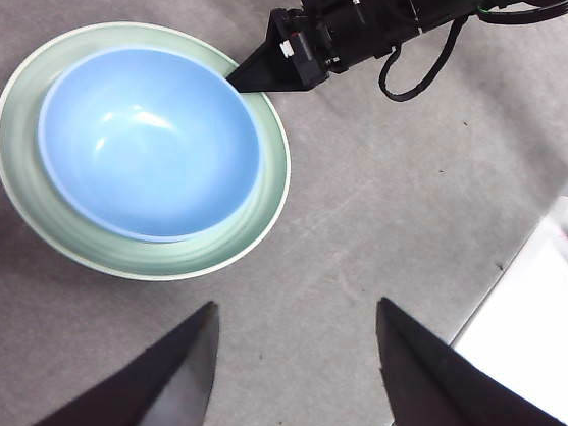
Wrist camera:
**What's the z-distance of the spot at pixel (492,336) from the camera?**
15.8 in.

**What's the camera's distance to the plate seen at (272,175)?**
14.3 in.

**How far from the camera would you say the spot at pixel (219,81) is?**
13.6 in.

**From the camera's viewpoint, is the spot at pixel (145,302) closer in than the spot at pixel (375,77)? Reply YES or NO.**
YES.

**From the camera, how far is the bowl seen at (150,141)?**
13.8 in.

